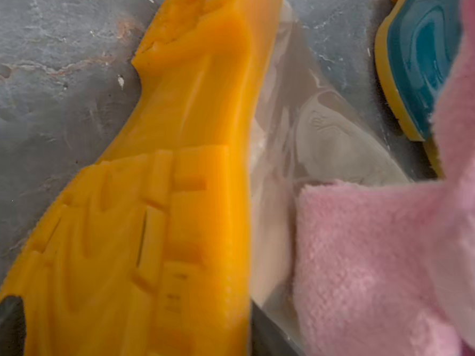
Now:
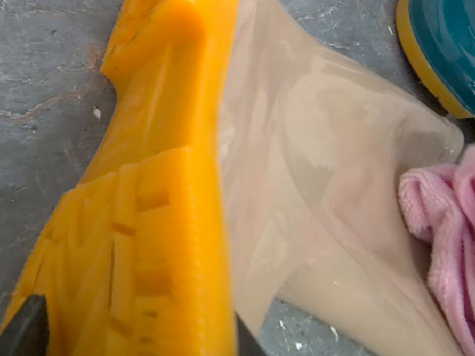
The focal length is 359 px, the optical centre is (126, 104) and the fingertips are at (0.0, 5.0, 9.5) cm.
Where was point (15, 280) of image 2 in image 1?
[33, 230]
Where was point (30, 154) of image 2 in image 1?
[60, 109]
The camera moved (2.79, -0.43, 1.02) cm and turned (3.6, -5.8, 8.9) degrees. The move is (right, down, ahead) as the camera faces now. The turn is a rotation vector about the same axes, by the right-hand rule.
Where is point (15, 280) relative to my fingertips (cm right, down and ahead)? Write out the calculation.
Same point in image 1: (33, 230)
Lens distortion: small
Corrected for the turn = (33, 230) rotated by (-3.6, 5.8, -8.9) degrees = (91, 264)
Shift in x = 91 − 15 = 76 px
Pixels from centre = 91 − 126 = -35 px
Depth = (focal length × move right − pixels from centre × move ahead) ÷ shift = (359 × 2.79 − (-35) × 1.02) ÷ 76 = (1001.61 − (-35.7)) ÷ 76 = 1037.31 ÷ 76 = 13.6 cm
Right of the camera ≈ -4.2 cm
Down from the camera ≈ 6.3 cm
From the fingertips = (right, down, depth) − fingertips = (-4.2, 6.3, 13.6) − (0.0, 5.0, 9.5) = (-4.2, 1.3, 4.1) cm
Between the fingers? no
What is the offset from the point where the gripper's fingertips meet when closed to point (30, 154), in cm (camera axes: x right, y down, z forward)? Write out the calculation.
Same point in image 1: (60, 109)
Lens distortion: small
Corrected for the turn = (60, 109) rotated by (-3.6, 5.8, -8.9) degrees = (100, 139)
Shift in x = 100 − 30 = 70 px
Pixels from centre = 100 − 126 = -26 px
Depth = (focal length × move right − pixels from centre × move ahead) ÷ shift = (359 × 2.79 − (-26) × 1.02) ÷ 70 = (1001.61 − (-26.52)) ÷ 70 = 1028.13 ÷ 70 = 14.7 cm
Right of the camera ≈ -3.9 cm
Down from the camera ≈ 1.9 cm
From the fingertips = (right, down, depth) − fingertips = (-3.9, 1.9, 14.7) − (0.0, 5.0, 9.5) = (-3.9, -3.1, 5.2) cm
Between the fingers? no
